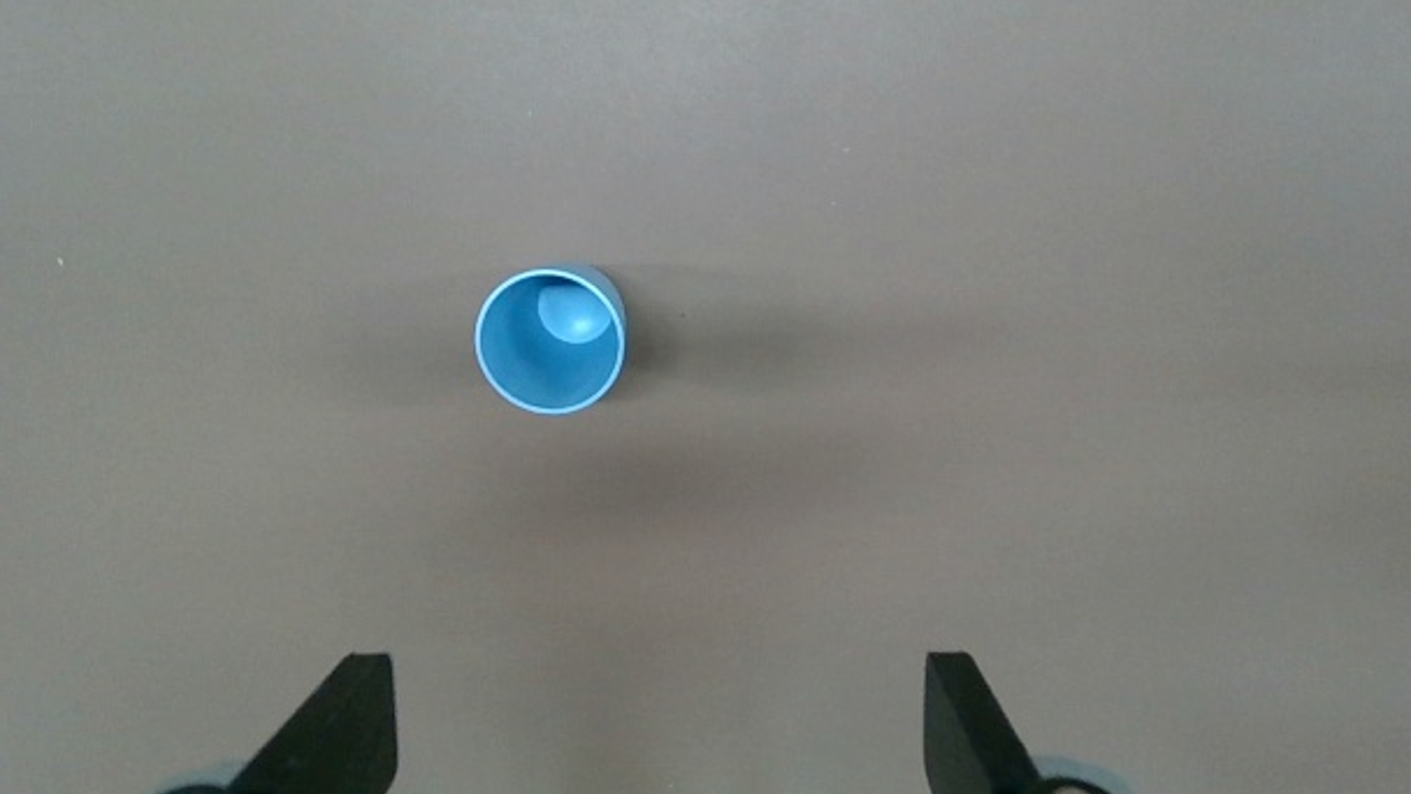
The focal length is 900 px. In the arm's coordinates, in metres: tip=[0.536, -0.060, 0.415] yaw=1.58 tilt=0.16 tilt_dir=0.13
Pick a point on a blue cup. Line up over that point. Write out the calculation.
Blue cup: at (551, 328)
Where the gripper would land: (690, 270)
Offset right in the picture ~ -0.089 m
Offset up in the picture ~ -0.035 m
Picture right, in the arm's axes = (cos(yaw), sin(yaw)) = (cos(1.58), sin(1.58)) = (-0.009, 1.000)
Picture up, in the arm's axes = (-sin(yaw), cos(yaw)) = (-1.000, -0.009)
Move = offset right * picture right + offset up * picture up = -0.089 * (-0.009, 1.000) + (-0.035) * (-1.000, -0.009) = (0.036, -0.089) m
Target = tip + move = (0.536, -0.060) + (0.036, -0.089) = (0.572, -0.149) m
Distance to move = sqrt(0.036**2 + (-0.089)**2) = 0.096 m
Lined up before the move (within 0.02 m)? 0.096 >= 0.02, so no
